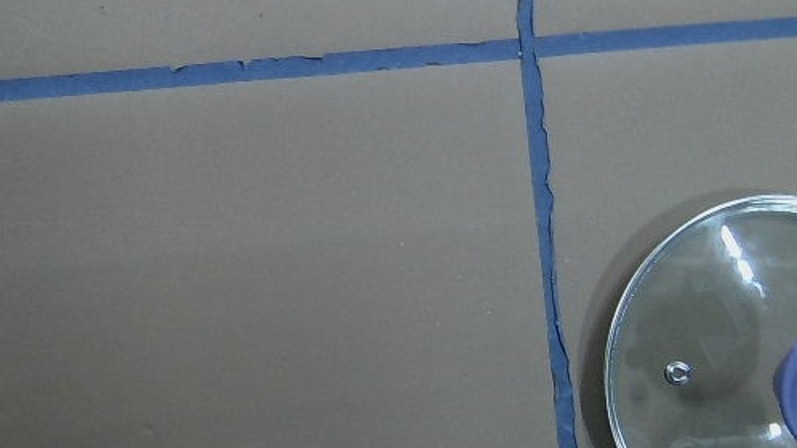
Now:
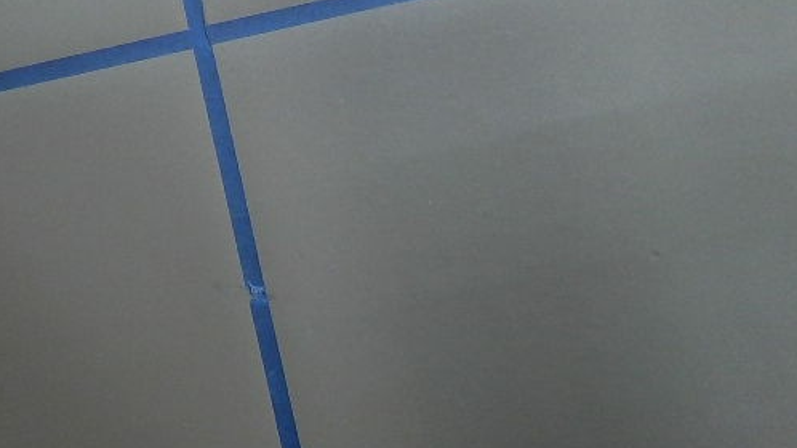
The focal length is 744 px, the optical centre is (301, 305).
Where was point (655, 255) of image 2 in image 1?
[149, 429]
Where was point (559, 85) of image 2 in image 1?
[56, 227]
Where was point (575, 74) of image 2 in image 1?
[75, 216]
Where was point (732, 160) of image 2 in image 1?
[245, 332]
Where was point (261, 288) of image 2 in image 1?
out of view
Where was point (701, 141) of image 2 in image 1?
[212, 307]
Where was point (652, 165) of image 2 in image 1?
[154, 328]
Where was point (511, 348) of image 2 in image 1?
out of view
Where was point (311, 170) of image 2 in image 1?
out of view
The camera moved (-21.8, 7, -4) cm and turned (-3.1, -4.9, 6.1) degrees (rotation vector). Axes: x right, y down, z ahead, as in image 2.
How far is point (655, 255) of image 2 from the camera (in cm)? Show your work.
Match in image 1: (149, 429)
Lens distortion: small
With the camera's turn undone = (149, 429) rotated by (3.1, 4.9, -6.1) degrees = (227, 398)
Shift in x = 227 - 655 = -428 px
Pixels from centre = 227 - 301 = -74 px
Depth = (focal length × move right - pixels from centre × move ahead) / shift = (744 × (-21.8) - (-74) × (-4)) / (-428) = (-16219.2 - 296) / (-428) = -16515.2 / (-428) = 38.6 cm
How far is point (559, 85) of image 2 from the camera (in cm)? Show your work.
Match in image 1: (56, 227)
Lens distortion: small
With the camera's turn undone = (56, 227) rotated by (3.1, 4.9, -6.1) degrees = (115, 211)
Shift in x = 115 - 559 = -444 px
Pixels from centre = 115 - 301 = -186 px
Depth = (focal length × move right - pixels from centre × move ahead) / shift = (744 × (-21.8) - (-186) × (-4)) / (-444) = (-16219.2 - 744) / (-444) = -16963.2 / (-444) = 38.2 cm
